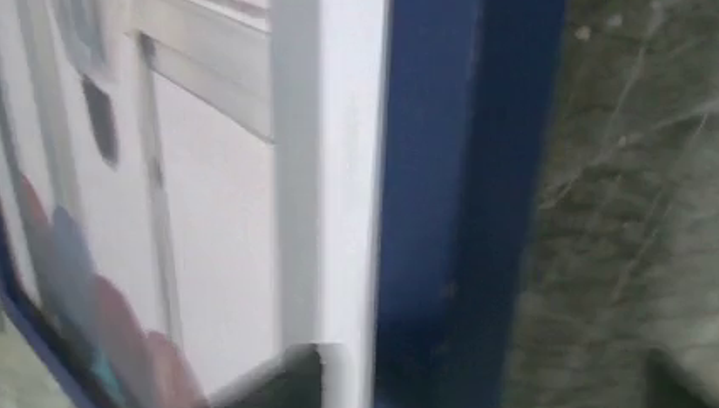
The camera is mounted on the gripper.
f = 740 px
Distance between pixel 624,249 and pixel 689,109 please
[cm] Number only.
5.3
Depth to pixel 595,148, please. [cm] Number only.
23.2
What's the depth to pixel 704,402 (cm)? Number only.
9.9
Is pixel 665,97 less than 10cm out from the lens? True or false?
false
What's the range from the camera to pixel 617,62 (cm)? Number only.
21.8
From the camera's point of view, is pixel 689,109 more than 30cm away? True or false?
false
